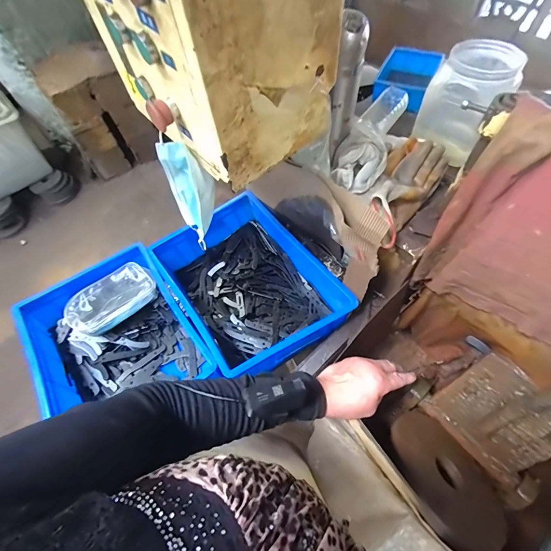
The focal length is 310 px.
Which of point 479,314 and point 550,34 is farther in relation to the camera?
point 550,34

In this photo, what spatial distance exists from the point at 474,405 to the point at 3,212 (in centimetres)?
217.0

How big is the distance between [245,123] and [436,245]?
1.176ft

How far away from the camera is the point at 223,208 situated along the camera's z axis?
77.1 cm

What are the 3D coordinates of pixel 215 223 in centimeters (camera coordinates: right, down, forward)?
(-15.2, -13.4, 78.4)

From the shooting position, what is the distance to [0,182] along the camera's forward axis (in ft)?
4.63

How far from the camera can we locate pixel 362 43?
0.45 meters

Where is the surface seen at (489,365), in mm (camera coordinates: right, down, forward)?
(331, 139, 474)

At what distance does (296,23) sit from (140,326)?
0.66 metres

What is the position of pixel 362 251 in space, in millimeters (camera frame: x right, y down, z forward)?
(150, -42, 526)

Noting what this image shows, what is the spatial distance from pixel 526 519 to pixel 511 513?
18 mm

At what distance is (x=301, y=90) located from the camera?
394 mm

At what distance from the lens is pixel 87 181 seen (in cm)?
182.3

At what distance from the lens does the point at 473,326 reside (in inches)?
19.24

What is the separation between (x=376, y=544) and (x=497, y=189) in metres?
0.55

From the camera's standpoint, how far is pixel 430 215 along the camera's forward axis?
1.744 feet

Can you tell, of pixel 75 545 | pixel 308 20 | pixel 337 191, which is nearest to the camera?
pixel 75 545

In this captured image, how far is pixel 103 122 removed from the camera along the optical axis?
1.68 metres

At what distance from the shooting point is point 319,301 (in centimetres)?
72.8

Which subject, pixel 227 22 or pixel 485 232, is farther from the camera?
pixel 485 232

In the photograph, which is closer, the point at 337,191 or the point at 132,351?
the point at 337,191

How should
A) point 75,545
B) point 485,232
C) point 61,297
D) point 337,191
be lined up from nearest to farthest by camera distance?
point 75,545
point 485,232
point 337,191
point 61,297

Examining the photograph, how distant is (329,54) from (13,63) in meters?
1.99
